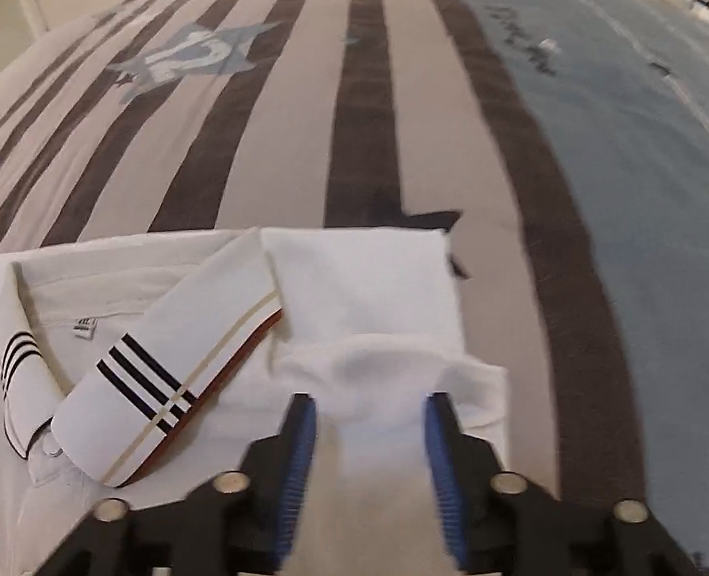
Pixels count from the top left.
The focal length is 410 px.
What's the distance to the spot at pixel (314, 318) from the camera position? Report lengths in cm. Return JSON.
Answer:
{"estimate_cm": 16}
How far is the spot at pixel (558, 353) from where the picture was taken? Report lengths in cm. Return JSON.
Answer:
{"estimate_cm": 16}
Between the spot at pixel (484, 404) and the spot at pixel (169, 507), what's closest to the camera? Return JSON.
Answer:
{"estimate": "spot at pixel (169, 507)"}
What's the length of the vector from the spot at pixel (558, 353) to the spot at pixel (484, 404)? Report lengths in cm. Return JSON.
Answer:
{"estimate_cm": 5}
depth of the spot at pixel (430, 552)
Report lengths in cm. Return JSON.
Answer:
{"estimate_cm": 11}
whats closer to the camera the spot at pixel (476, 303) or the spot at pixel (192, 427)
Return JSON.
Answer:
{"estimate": "spot at pixel (192, 427)"}
